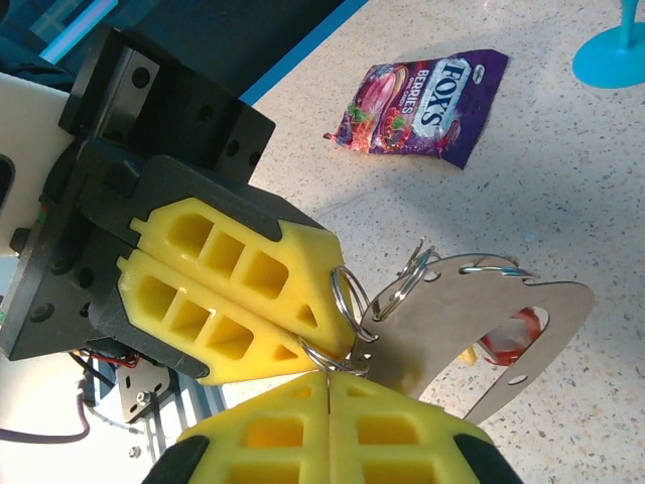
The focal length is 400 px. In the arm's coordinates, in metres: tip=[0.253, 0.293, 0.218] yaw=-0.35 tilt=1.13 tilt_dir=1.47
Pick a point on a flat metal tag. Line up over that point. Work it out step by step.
Flat metal tag: at (474, 313)
Spot straight below the gripper: (483, 469)
Error right in the image ≈ 0.034 m, after correcting for the viewing angle (in raw pixels, the point is left of the landing spot)
Error up in the image ≈ 0.022 m
Image right, in the arm's axes = (cos(yaw), sin(yaw)) = (cos(-0.35), sin(-0.35)) = (0.939, -0.343)
Image up, in the arm's axes = (-sin(yaw), cos(yaw)) = (0.343, 0.939)
Move = error right × image right + error up × image up = 0.034 × (0.939, -0.343) + 0.022 × (0.343, 0.939) = (0.039, 0.009) m
Goal = tip + move = (0.253, 0.293) + (0.039, 0.009) = (0.292, 0.302) m
Length of the move = √(0.039² + 0.009²) = 0.040 m
Lined up already (within 0.02 m)? 0.040 ≥ 0.02, so no
